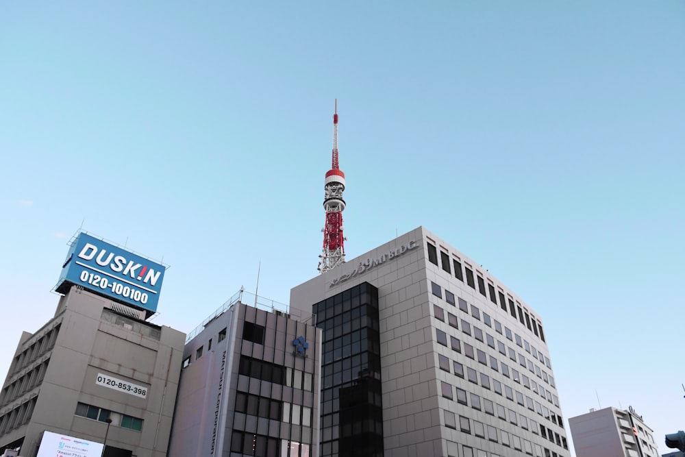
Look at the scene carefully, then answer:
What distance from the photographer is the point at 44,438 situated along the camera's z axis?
55.4m

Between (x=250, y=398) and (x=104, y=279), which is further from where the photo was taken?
(x=104, y=279)

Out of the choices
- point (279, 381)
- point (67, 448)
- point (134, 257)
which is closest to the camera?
point (67, 448)

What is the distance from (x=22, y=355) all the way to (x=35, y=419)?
17.0 metres

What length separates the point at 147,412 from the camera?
67.7 meters

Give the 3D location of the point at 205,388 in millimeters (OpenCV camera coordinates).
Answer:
(-16451, 19214, 65875)

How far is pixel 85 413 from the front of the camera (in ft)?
203

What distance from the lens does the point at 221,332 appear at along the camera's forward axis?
224ft

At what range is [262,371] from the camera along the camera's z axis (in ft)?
215

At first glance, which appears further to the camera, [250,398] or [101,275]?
[101,275]

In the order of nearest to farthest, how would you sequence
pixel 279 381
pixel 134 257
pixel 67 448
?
pixel 67 448, pixel 279 381, pixel 134 257

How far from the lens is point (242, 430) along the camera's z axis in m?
59.9

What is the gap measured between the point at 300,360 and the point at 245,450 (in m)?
14.0

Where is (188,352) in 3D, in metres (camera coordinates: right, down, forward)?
(-21.47, 17.23, 76.06)

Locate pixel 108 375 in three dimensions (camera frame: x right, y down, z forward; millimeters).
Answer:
(-28161, 17647, 65875)

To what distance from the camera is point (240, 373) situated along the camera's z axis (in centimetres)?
6353

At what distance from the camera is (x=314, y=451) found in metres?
64.6

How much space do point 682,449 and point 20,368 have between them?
72749 millimetres

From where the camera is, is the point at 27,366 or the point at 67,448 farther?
the point at 27,366

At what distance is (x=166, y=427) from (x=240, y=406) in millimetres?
13807

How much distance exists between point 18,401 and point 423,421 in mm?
50503

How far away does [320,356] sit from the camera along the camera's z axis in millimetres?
72312

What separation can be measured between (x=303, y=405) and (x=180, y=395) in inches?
675
